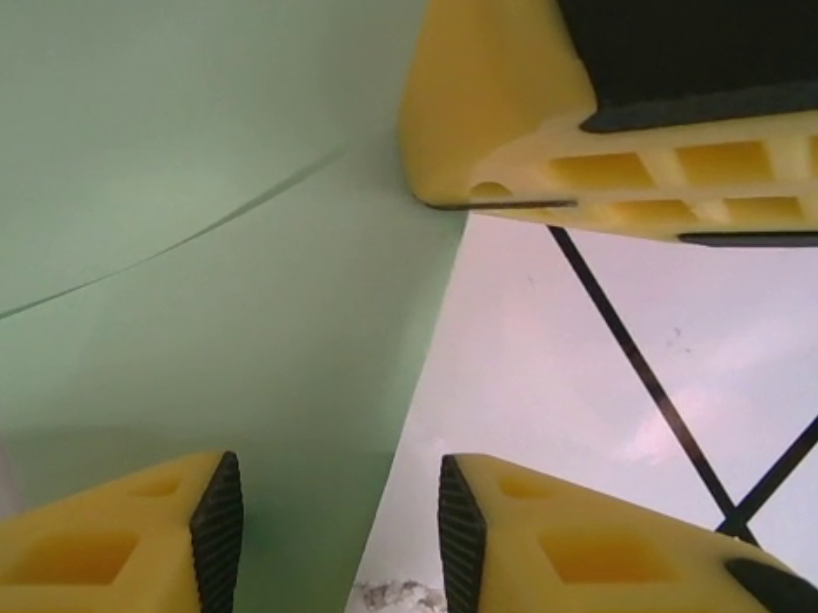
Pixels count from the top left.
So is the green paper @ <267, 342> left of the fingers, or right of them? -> I'm going with left.
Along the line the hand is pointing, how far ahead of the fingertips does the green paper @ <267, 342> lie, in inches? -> 1.2 in.
